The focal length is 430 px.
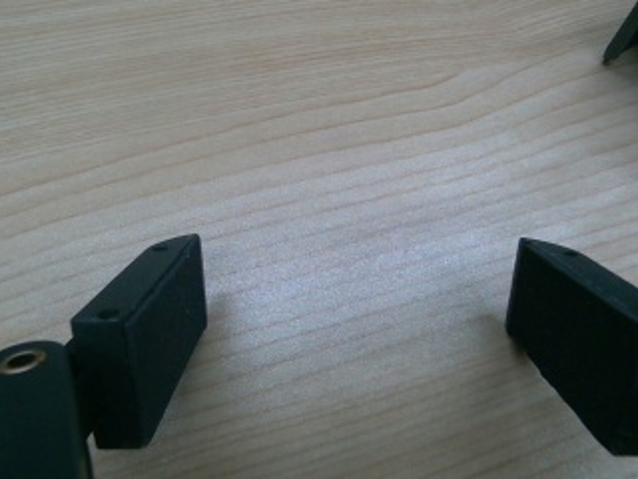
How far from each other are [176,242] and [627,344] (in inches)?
3.13

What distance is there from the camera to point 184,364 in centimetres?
8.0

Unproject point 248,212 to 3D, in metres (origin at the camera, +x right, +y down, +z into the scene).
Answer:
(-0.020, -0.008, 0.122)

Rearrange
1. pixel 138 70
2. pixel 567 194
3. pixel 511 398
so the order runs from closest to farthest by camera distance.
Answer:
pixel 511 398 < pixel 567 194 < pixel 138 70

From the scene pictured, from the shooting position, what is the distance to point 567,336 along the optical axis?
0.078m

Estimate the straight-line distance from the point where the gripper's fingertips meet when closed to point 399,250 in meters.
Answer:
0.015

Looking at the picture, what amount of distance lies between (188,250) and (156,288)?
1.4 cm

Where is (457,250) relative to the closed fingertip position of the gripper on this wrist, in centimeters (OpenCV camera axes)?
(2.9, -0.5, 0.4)

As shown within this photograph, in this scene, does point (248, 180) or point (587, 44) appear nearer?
point (248, 180)

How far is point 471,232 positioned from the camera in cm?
12.0

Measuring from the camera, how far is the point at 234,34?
15.7cm

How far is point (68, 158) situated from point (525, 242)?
0.418 ft

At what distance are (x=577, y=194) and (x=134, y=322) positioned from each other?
0.123 meters

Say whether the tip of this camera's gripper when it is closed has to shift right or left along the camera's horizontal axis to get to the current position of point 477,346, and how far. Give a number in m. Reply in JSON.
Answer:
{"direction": "right", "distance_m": 0.030}

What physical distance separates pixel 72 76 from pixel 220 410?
123 mm

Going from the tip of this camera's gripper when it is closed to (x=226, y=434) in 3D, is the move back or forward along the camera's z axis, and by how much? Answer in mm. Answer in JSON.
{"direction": "back", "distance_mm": 18}

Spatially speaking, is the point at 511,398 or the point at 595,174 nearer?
the point at 511,398

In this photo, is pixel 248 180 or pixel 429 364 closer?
pixel 429 364

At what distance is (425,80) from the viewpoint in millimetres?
147

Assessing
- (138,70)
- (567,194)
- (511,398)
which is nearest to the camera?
(511,398)

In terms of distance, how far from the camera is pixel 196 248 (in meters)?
0.087

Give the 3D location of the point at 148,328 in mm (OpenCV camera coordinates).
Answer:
(-26, 14, 66)

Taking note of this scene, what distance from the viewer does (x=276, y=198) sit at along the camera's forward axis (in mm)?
125

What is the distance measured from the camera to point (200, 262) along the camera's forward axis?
0.089 metres

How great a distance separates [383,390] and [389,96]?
9.3 cm

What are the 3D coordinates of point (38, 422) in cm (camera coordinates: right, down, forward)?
(-3.3, 2.1, 5.0)

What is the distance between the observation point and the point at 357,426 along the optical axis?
97 millimetres
